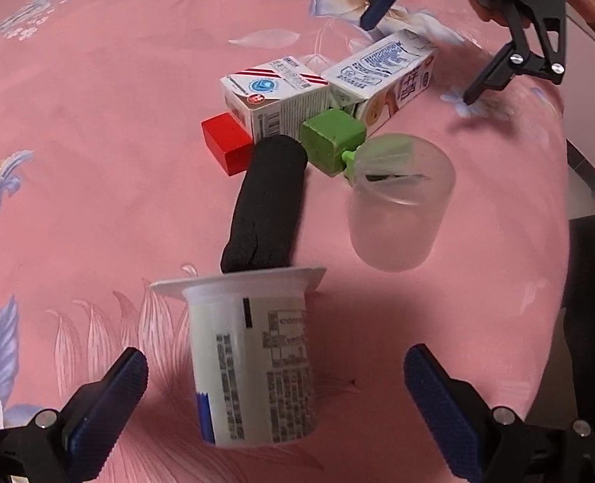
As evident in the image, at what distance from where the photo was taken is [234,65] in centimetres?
24.1

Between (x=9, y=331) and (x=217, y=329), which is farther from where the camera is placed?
(x=9, y=331)

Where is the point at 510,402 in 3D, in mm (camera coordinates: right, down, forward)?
(116, 83, 128)

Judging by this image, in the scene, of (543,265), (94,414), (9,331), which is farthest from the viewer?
(543,265)

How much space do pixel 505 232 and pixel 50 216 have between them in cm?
29.4

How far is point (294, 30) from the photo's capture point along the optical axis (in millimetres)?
273

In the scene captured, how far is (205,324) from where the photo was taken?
0.340ft

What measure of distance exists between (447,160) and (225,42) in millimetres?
240

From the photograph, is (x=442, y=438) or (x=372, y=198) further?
(x=372, y=198)

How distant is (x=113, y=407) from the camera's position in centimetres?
7.6

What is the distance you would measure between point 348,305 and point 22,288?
193 mm

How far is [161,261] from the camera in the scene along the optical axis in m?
0.162

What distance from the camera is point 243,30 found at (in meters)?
0.270

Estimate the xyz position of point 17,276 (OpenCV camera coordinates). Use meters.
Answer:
(-0.174, 0.019, 0.143)

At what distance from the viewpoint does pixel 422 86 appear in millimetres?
235

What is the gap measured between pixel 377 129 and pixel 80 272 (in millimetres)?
217

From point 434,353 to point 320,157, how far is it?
0.129 meters

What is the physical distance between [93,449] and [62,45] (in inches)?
17.01

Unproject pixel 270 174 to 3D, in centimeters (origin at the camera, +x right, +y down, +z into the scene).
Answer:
(-1.4, -3.5, 16.3)

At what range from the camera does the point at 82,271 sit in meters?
0.153

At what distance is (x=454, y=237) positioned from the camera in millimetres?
172

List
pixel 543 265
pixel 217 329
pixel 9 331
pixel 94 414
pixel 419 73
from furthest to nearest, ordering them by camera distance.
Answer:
pixel 419 73
pixel 543 265
pixel 9 331
pixel 217 329
pixel 94 414
